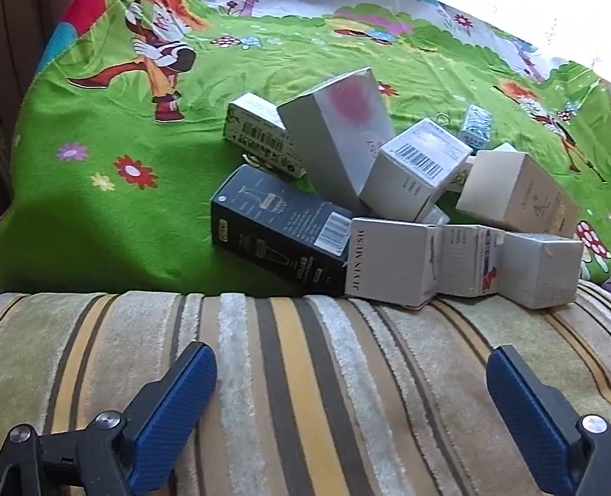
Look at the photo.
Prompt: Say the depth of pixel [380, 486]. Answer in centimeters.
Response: 9.4 cm

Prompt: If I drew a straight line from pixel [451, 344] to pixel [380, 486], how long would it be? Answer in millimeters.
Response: 76 mm

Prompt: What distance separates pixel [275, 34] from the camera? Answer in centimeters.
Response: 42.5 cm

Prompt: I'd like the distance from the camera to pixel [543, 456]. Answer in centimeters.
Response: 6.2 cm

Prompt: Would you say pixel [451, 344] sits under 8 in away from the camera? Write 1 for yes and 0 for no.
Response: 1

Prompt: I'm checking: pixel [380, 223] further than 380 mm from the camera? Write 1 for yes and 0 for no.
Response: 0

